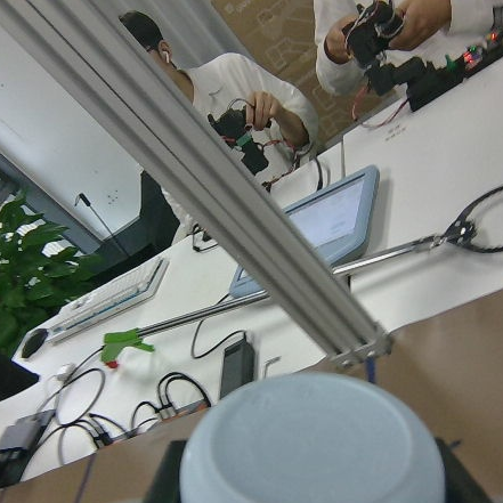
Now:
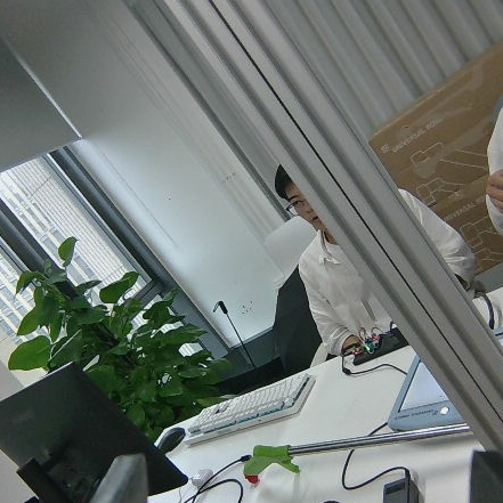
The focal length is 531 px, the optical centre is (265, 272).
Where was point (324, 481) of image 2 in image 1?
[176, 355]
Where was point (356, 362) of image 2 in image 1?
[205, 238]
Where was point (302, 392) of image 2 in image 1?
[156, 275]
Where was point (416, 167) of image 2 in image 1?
[264, 27]
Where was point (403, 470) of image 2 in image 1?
[242, 332]
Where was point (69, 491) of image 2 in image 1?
out of view
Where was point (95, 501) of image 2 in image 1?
on the gripper
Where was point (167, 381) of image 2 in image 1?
[35, 283]
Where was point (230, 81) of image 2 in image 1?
out of view
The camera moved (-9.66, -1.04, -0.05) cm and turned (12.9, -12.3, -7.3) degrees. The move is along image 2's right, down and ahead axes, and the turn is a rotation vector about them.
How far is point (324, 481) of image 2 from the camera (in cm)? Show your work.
Match in image 1: (176, 355)
Lens distortion: small
Without the rotation = (176, 355) rotated by (-12.9, 12.3, 7.3) degrees = (271, 476)
Parallax in x = 271 - 324 = -53 px
Pixels from centre = 271 - 265 = 6 px
Depth = (focal length · move right - pixels from centre · move ahead) / parallax = (531 · (-9.66) - 6 · (-0.05)) / (-53) = (-5129.46 - (-0.3)) / (-53) = -5129.16 / (-53) = 96.8 cm
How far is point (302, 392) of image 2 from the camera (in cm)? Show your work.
Match in image 1: (156, 275)
Lens distortion: small
Without the rotation = (156, 275) rotated by (-12.9, 12.3, 7.3) degrees = (263, 389)
Parallax in x = 263 - 302 = -39 px
Pixels from centre = 263 - 265 = -2 px
Depth = (focal length · move right - pixels from centre · move ahead) / parallax = (531 · (-9.66) - (-2) · (-0.05)) / (-39) = (-5129.46 - 0.1) / (-39) = -5129.56 / (-39) = 131.5 cm
